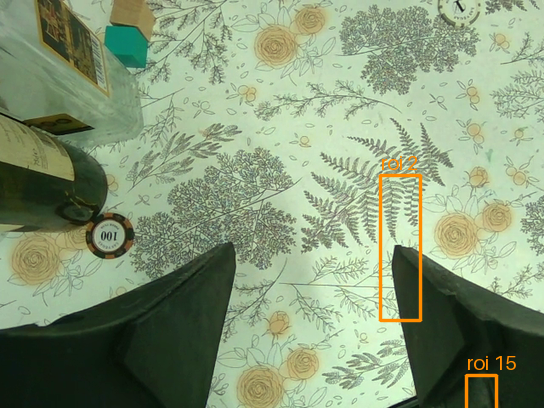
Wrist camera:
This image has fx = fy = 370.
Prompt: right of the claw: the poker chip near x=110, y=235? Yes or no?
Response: no

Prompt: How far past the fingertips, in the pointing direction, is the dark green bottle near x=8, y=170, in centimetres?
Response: 6.7 centimeters

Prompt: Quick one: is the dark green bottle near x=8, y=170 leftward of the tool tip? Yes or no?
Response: yes

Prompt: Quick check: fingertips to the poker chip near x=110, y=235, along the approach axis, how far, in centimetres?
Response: 9.9 centimeters

